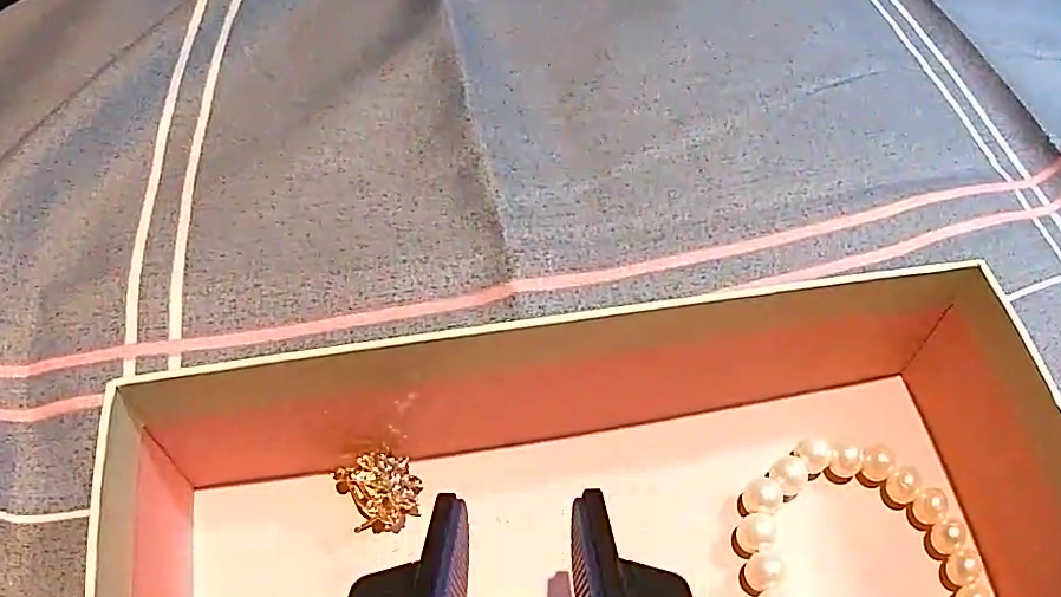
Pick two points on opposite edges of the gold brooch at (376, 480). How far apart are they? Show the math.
Physical size ≈ 2.0 cm
Endpoints: (363, 452), (400, 530)
Size in the image = √((400 - 363)² + (530 - 452)²) = 86 px
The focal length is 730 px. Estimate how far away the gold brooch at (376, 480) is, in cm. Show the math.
Distance from the camera = focal length · physical size / size in the image = 730 · 2.0 / 86 = 17.0 cm
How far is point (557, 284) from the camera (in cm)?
19.8
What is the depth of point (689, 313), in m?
0.143
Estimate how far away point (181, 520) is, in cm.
14.9
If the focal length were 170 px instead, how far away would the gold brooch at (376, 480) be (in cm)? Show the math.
Distance from the camera = focal length · physical size / size in the image = 170 · 2.0 / 86 = 4.0 cm
